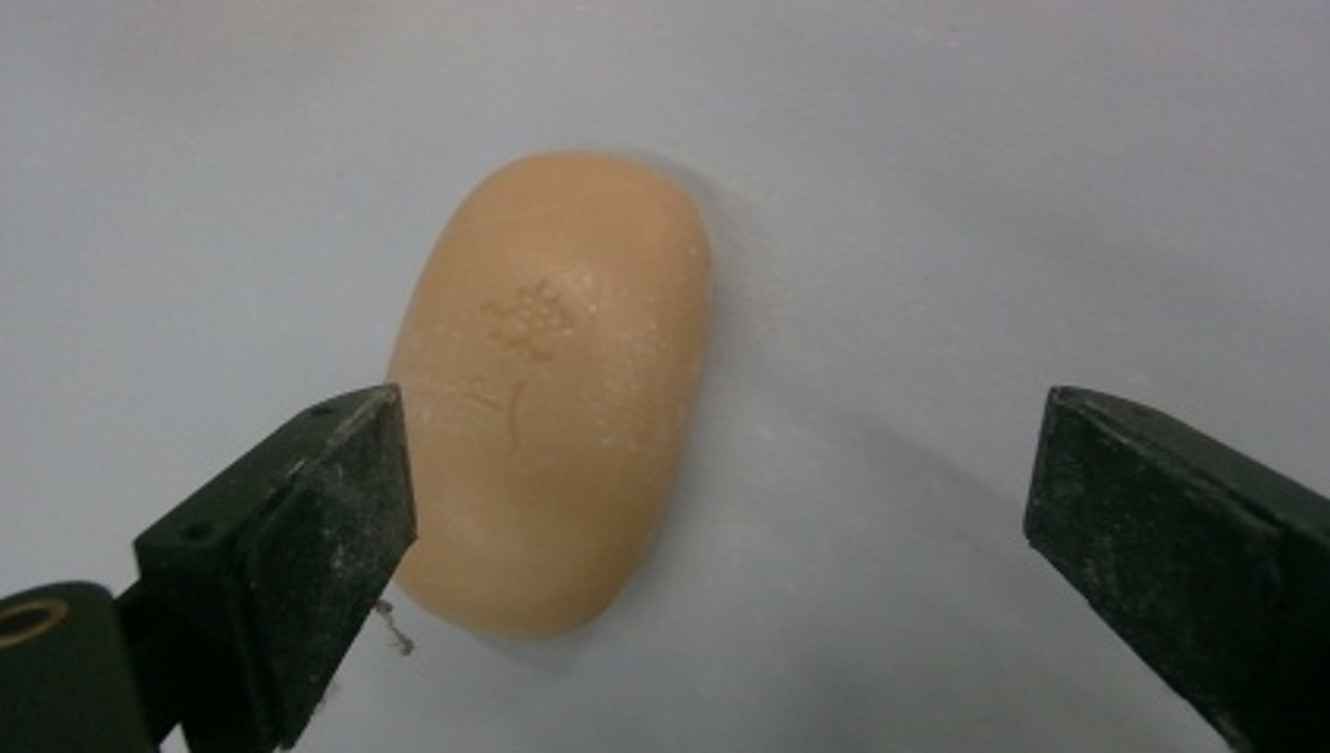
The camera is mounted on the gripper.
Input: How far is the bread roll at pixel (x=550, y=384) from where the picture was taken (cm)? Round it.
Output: 11cm, roughly.
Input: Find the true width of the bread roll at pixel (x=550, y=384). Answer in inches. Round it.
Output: I'd say 2in.
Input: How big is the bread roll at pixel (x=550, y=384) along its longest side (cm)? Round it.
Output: Estimated 9cm.
